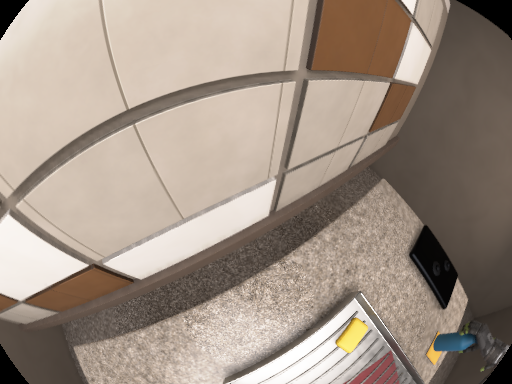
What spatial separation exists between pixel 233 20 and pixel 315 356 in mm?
754

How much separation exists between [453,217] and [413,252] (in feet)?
5.099

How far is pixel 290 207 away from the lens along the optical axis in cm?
65.1

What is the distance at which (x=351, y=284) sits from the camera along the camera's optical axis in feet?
1.645

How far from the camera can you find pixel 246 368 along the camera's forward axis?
337 mm

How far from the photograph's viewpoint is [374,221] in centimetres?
64.9

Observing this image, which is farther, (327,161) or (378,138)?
(378,138)

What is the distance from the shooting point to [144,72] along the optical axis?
0.132 metres

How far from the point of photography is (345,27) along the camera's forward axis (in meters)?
0.193

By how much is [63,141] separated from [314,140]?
1.597 ft

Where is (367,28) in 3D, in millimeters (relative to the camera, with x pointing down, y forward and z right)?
(-337, 206, 230)

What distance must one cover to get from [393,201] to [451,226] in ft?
5.128

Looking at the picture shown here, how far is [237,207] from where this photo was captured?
0.457 m

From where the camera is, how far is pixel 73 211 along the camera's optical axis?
174 millimetres

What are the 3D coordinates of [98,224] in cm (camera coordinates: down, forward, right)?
(5.7, 22.4, -27.5)

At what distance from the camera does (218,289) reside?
3.767 ft

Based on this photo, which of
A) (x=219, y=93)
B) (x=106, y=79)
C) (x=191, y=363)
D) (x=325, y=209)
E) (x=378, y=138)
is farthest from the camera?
(x=325, y=209)

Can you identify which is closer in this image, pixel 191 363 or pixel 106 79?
pixel 106 79

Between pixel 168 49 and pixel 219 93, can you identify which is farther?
pixel 219 93

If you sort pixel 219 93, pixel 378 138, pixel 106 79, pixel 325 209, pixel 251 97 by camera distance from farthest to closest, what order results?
pixel 325 209 → pixel 378 138 → pixel 251 97 → pixel 219 93 → pixel 106 79

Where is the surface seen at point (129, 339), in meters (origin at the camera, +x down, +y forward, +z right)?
(0.485, 0.338, -0.416)

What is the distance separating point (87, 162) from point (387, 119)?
40.04 inches

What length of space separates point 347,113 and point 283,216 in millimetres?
407
